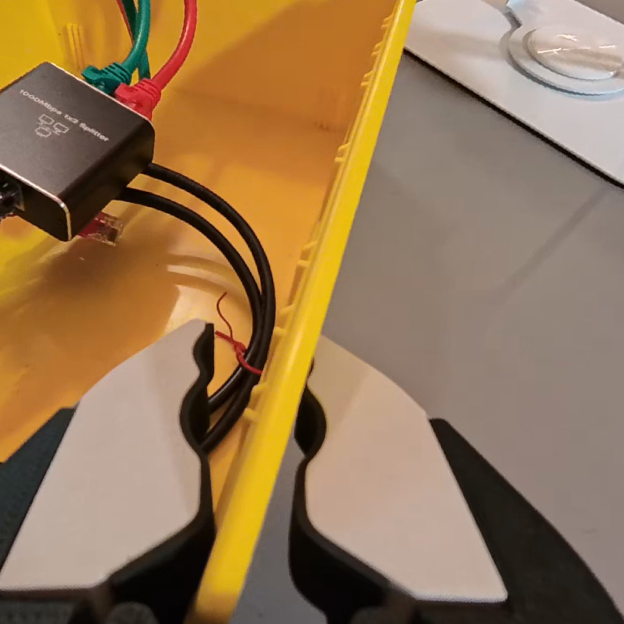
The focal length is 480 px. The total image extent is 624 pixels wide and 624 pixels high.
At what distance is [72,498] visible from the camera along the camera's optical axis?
0.228 ft

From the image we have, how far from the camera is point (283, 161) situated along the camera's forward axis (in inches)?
10.81

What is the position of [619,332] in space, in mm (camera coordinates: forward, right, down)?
(245, 141, 12)

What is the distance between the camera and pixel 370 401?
0.101 metres

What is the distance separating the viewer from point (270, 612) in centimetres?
14.8

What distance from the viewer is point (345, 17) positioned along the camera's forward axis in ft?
0.839

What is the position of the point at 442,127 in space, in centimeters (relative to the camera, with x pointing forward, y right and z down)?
(32.1, 7.6, -11.1)

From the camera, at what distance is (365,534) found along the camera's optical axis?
70 millimetres

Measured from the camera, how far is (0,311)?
7.54 inches

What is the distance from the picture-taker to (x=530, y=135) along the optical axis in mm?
328

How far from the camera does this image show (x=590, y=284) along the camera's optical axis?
26.0cm

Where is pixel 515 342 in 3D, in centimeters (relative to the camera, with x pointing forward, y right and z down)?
(23.2, 9.1, 1.6)

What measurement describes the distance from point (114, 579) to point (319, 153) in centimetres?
25.7
